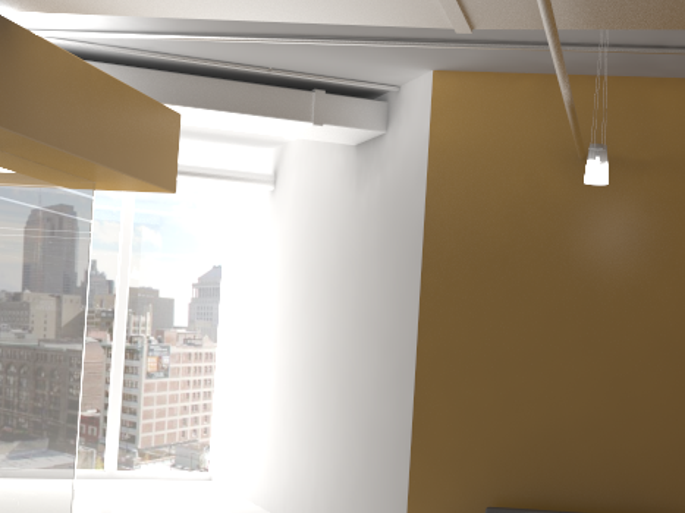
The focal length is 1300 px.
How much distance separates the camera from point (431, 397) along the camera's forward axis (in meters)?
11.3

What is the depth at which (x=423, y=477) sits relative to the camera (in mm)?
11207

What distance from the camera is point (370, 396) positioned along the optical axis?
488 inches

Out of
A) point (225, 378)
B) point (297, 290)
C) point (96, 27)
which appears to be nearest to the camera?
point (96, 27)

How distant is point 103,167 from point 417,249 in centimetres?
287

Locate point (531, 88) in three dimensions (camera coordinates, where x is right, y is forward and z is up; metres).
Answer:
(1.65, 11.28, 1.46)

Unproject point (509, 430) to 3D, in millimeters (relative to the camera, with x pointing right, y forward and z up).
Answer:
(1436, 11073, -1496)

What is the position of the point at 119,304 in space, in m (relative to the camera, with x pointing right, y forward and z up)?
(-3.09, 18.58, -0.67)

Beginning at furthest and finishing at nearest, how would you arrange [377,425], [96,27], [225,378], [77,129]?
[225,378], [377,425], [96,27], [77,129]

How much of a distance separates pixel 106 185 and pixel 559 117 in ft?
12.9

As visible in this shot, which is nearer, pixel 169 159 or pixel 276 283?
pixel 169 159

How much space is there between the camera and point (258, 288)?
17.0 m

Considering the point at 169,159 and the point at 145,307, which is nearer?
the point at 169,159

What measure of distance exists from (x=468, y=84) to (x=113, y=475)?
9.41 m

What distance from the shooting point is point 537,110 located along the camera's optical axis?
11248 millimetres

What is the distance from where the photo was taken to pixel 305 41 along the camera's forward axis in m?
10.6

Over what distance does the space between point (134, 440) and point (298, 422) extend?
4606 millimetres

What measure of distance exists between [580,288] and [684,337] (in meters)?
0.98

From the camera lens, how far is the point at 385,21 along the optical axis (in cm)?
798

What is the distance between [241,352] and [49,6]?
9712 mm

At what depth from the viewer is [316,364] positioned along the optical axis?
14.2m

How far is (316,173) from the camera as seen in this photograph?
14.8 metres

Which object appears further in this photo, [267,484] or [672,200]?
[267,484]
